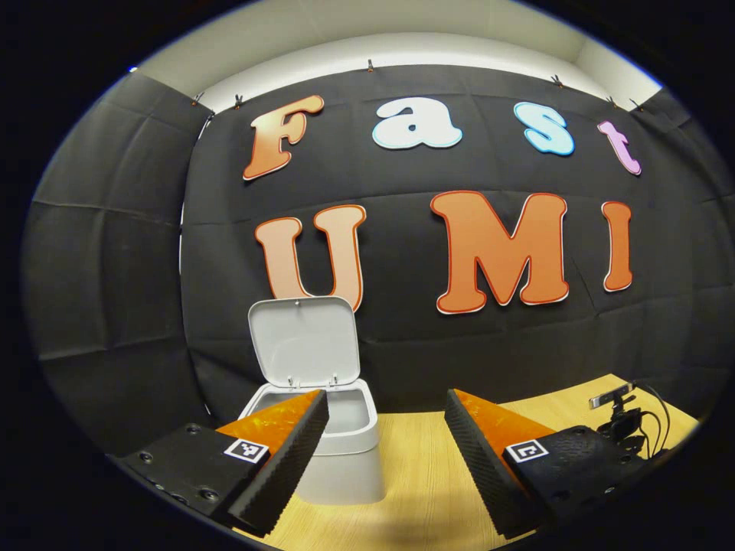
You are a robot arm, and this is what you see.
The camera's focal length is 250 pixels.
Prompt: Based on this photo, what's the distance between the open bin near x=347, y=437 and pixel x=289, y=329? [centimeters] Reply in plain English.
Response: The 3D distance between the open bin near x=347, y=437 and pixel x=289, y=329 comes to 25.9 centimeters.

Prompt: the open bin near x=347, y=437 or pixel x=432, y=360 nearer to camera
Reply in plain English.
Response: For the open bin near x=347, y=437 versus pixel x=432, y=360, closer to the camera is the open bin near x=347, y=437.

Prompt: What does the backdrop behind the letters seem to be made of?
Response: It seems to be made of fabric.

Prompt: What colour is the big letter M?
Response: Orange with a darker red-orange edge

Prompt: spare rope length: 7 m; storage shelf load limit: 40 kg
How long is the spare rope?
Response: The spare rope is 7 m long.

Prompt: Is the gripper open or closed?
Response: The gripper is open.

